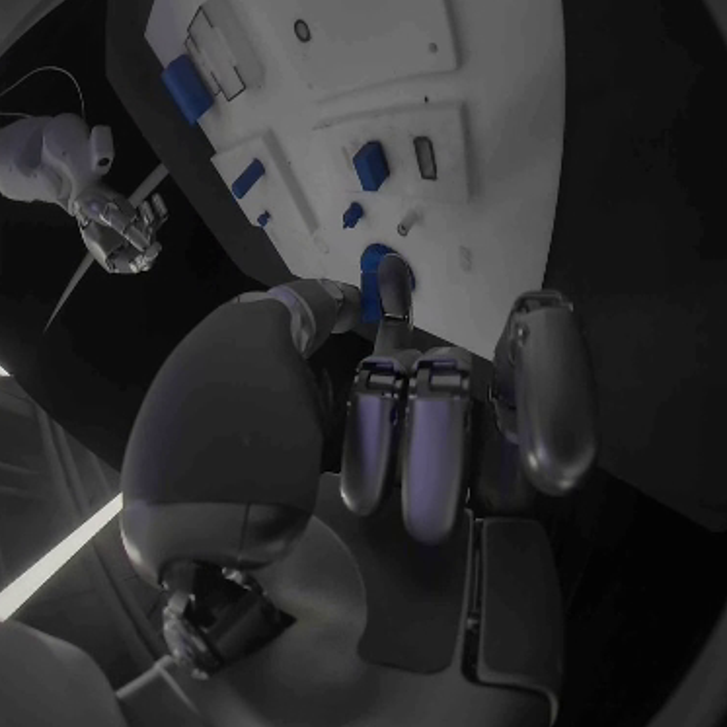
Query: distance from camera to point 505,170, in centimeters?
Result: 12.0
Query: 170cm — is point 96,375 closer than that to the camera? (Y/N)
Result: Y
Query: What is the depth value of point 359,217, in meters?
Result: 0.224
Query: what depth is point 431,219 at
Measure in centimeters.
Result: 18.3
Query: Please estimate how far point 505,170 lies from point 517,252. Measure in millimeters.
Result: 49
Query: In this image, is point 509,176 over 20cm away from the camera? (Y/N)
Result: N
